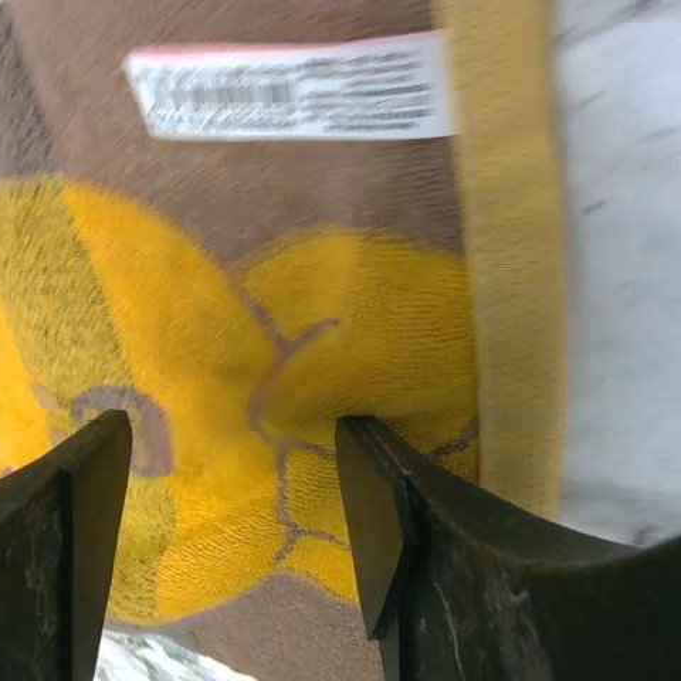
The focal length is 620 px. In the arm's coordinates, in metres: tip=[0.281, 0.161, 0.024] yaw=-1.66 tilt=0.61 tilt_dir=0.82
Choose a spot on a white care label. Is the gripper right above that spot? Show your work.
White care label: at (346, 91)
Where the gripper would land: (257, 399)
Gap right in the picture ≈ 0.020 m
Gap up in the picture ≈ 0.075 m
Picture right, in the arm's axes = (cos(yaw), sin(yaw)) = (cos(-1.66), sin(-1.66)) = (-0.089, -0.996)
Picture up, in the arm's axes = (-sin(yaw), cos(yaw)) = (0.996, -0.089)
Move = gap right * picture right + gap up * picture up = 0.020 * (-0.089, -0.996) + 0.075 * (0.996, -0.089) = (0.073, -0.027) m
New position = tip + move = (0.281, 0.161) + (0.073, -0.027) = (0.354, 0.134) m
Length of the move = sqrt(0.073^2 + (-0.027)^2) = 0.078 m
Lined up (within 0.02 m)? 0.078 >= 0.02, so no
